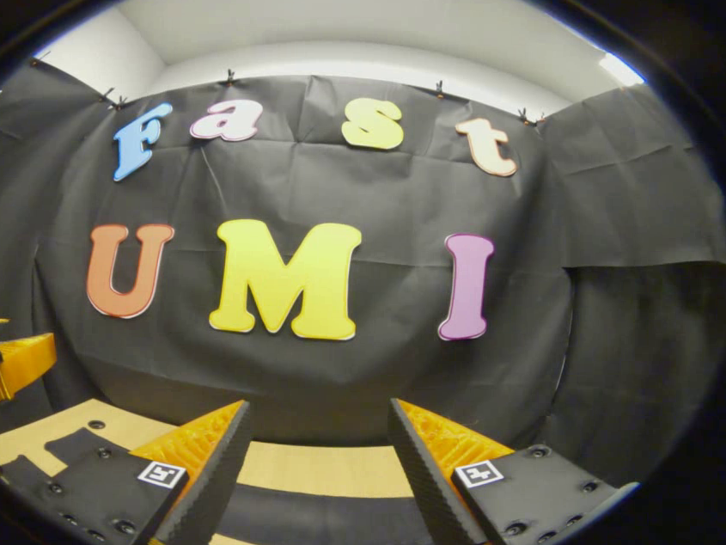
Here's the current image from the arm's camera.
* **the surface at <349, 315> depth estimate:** 63.5 centimetres
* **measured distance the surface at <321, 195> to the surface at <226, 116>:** 48.6 centimetres
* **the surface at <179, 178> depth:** 61.8 centimetres
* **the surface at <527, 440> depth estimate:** 67.4 centimetres
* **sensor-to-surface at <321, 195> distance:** 68.4 centimetres
